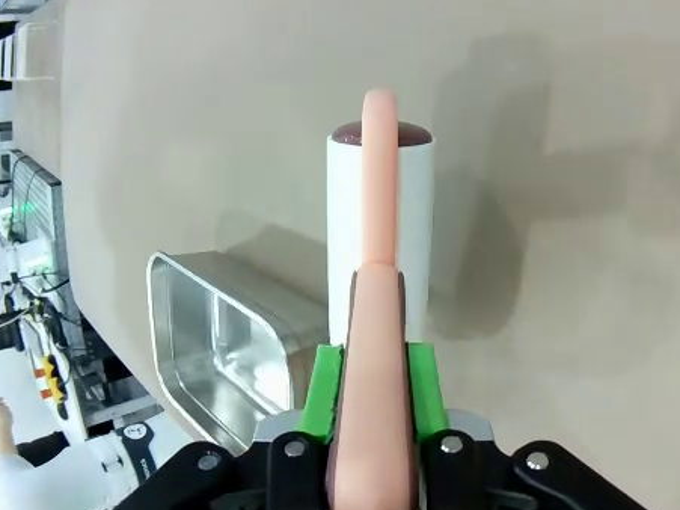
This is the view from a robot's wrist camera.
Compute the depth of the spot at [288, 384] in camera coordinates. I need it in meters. Approximately 0.283m.
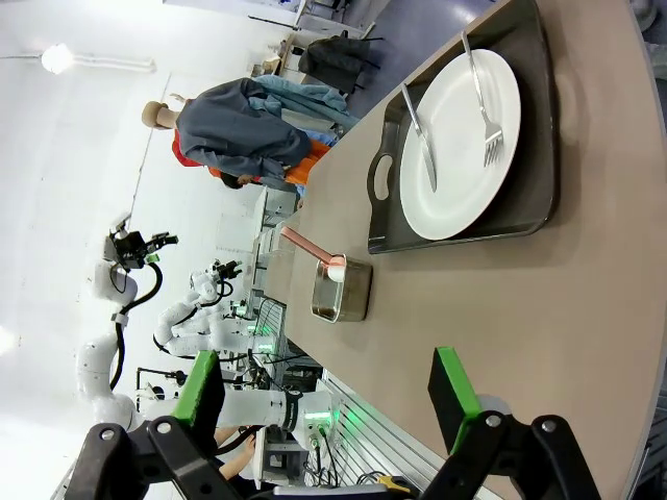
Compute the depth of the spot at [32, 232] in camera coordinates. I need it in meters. Approximately 3.564m.
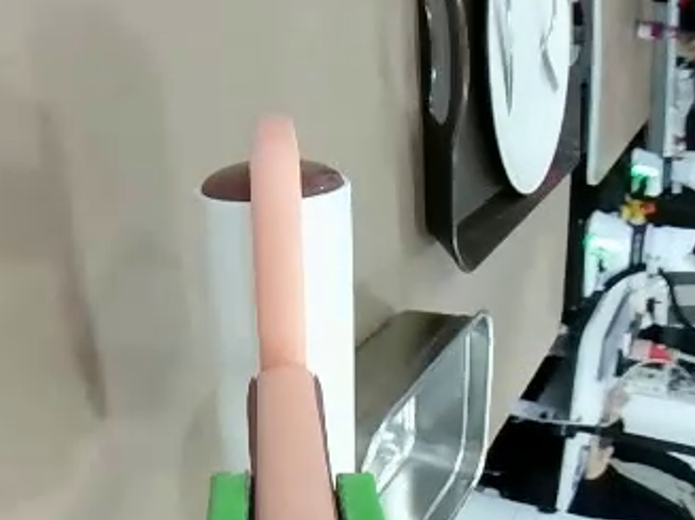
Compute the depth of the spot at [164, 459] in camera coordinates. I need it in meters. Approximately 0.284m.
